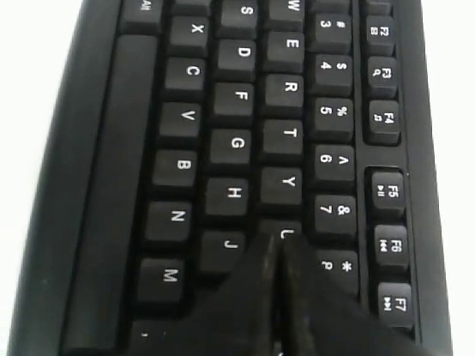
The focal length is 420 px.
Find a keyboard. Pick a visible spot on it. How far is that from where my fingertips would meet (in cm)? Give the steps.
Where the fingertips would meet: at (279, 285), depth ≈ 12.0 cm
Keyboard: at (231, 111), depth ≈ 15.6 cm
Ahead = object depth − fingertip depth = 15.6 − 12.0 = 3.6 cm
Right of the fingertips ≈ -1.7 cm
Down from the fingertips ≈ -5.4 cm
Straight-line distance = √(ahead² + right² + down²) = √(3.6² + (-1.7)² + (-5.4)²) = 6.7 cm
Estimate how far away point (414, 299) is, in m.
0.14
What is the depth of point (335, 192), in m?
0.15
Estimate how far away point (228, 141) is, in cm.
15.2
